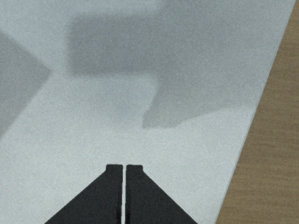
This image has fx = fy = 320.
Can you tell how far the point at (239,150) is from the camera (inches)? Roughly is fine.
around 6 inches
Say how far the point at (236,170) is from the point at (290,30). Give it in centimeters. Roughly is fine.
around 50 centimeters
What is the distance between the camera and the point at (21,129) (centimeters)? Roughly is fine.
around 13 centimeters
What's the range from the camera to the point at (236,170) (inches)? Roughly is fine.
around 45 inches
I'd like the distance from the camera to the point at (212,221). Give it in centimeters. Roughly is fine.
around 16 centimeters
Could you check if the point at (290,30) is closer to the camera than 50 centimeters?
no
